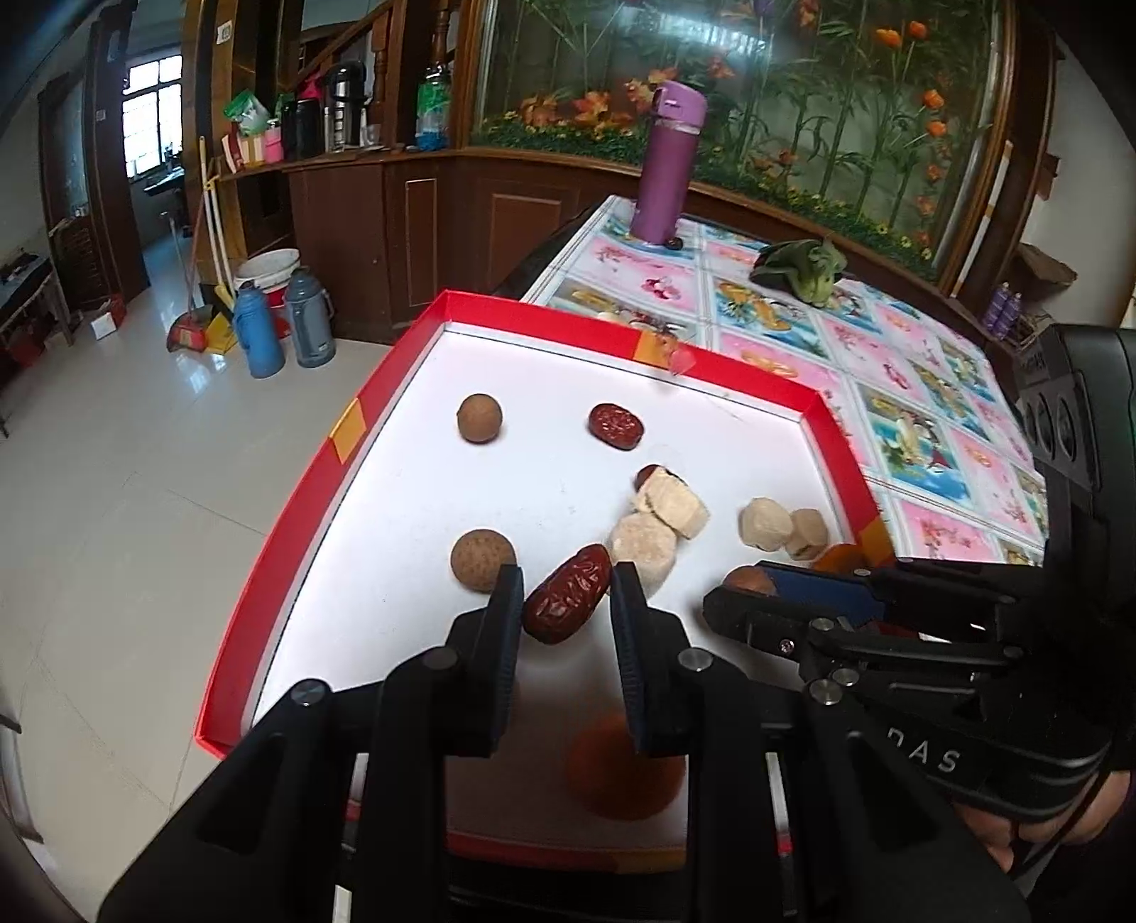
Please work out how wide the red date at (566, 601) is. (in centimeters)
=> Something like 1.5 centimeters.
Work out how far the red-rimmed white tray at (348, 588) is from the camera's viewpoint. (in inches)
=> About 5.5 inches from the camera.
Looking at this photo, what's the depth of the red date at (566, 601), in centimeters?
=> It's about 10.7 centimeters away.
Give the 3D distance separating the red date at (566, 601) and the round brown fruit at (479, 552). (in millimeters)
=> Around 42 millimeters.
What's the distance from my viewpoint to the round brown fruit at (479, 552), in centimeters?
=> Depth: 13.8 centimeters.
